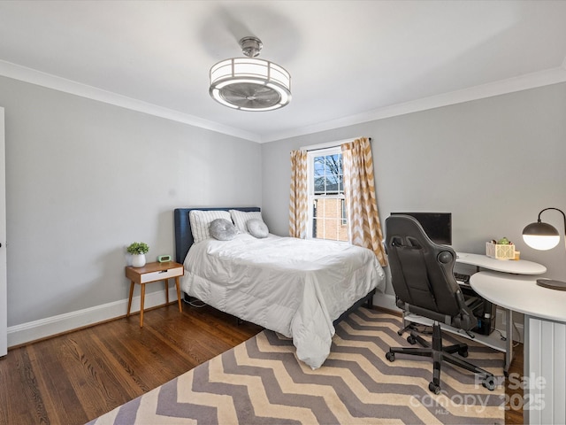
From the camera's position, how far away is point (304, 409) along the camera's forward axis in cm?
154

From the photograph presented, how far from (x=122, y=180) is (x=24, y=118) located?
36.2 inches

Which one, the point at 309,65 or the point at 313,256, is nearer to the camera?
the point at 309,65

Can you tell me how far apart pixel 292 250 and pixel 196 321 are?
4.30 feet

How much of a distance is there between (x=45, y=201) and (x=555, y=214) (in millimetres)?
4725

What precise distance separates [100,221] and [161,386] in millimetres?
1848

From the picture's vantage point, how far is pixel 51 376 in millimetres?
1833

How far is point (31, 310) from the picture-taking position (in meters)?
2.30

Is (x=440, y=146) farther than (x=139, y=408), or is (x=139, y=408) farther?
(x=440, y=146)

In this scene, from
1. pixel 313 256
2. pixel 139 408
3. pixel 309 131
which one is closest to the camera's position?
pixel 139 408

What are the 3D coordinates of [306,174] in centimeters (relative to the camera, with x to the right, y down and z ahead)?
(36, -58, 384)

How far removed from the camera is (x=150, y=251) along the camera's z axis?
3074 mm

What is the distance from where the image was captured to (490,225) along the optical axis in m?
2.51

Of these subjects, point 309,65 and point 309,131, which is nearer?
point 309,65

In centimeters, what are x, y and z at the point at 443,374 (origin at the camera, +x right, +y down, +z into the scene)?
(120, 121, 185)

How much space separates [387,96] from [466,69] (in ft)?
2.43

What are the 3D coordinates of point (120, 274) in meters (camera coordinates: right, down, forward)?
(-1.86, 0.71, 2.84)

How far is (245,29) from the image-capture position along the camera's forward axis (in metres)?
1.71

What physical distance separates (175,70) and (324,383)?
2.83 metres

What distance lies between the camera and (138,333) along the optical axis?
2473mm

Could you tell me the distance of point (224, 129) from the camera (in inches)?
151

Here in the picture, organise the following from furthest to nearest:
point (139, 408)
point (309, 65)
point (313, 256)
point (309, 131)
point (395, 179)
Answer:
1. point (309, 131)
2. point (395, 179)
3. point (313, 256)
4. point (309, 65)
5. point (139, 408)

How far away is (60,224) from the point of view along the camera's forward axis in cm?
246
